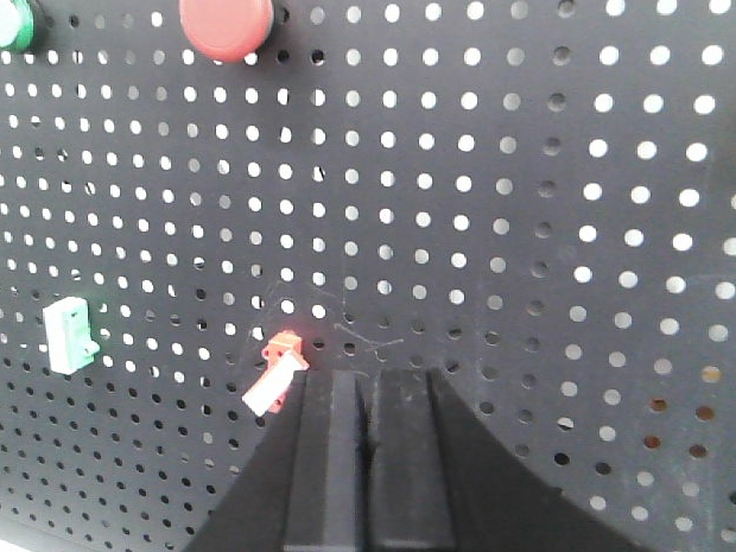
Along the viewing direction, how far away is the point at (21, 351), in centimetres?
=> 34.9cm
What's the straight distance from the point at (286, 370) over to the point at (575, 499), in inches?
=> 5.3in
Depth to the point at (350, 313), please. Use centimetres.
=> 26.5cm
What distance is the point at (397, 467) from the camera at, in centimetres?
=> 8.3cm
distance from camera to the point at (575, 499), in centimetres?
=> 25.0cm
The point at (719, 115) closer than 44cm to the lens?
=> yes
